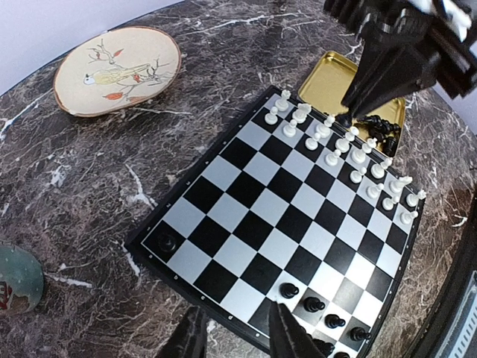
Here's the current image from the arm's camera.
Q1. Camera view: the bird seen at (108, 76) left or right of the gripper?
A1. left

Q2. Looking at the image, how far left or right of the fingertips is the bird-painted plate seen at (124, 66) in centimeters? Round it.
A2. left: 17

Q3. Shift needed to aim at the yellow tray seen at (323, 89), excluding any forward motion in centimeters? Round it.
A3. right: 14, then up: 7

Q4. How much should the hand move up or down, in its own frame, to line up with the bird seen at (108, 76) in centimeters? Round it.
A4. up: 9

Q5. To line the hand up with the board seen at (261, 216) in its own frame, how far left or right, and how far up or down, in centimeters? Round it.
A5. right: 3, then down: 5

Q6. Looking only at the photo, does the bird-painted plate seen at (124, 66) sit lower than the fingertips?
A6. no

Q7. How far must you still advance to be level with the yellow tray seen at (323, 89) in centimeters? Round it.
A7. 34

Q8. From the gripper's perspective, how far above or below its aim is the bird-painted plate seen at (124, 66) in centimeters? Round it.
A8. up: 11

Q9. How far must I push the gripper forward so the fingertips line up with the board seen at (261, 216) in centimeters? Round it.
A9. 16

